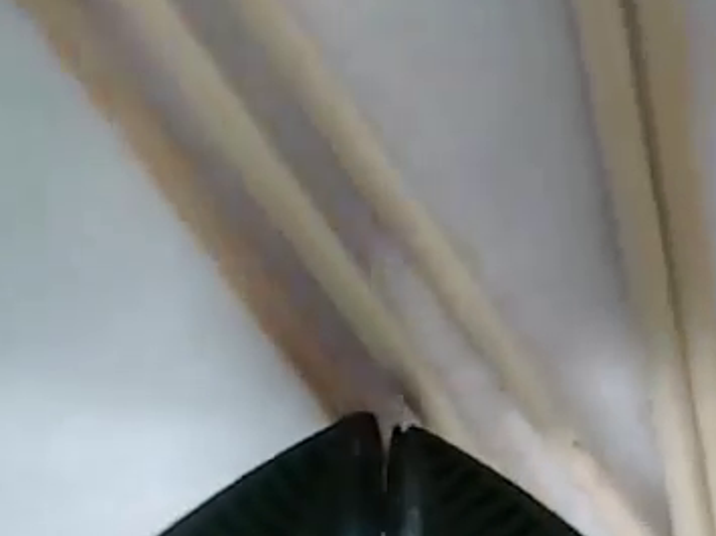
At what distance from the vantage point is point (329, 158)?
11.6cm

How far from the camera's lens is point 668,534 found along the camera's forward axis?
0.459 ft

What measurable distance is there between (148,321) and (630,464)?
74 millimetres

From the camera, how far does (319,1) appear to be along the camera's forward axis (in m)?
0.109

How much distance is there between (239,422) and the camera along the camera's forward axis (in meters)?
0.128

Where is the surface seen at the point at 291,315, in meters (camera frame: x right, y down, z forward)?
(-0.009, 0.006, 0.123)

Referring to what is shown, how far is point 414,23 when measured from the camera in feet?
0.364

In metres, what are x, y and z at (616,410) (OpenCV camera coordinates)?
(0.038, 0.021, 0.132)

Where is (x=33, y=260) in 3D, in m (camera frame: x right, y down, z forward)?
(-0.041, -0.001, 0.119)

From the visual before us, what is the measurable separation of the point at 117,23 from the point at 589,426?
0.278 feet

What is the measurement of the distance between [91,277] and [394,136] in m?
0.043

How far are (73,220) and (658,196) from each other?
2.97 inches

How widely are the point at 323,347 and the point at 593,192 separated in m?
0.042

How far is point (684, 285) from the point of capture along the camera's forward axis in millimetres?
123

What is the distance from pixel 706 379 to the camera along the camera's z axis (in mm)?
128

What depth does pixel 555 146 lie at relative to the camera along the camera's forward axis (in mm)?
117

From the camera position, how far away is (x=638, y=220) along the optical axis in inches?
4.71

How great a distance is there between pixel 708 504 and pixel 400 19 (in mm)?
87
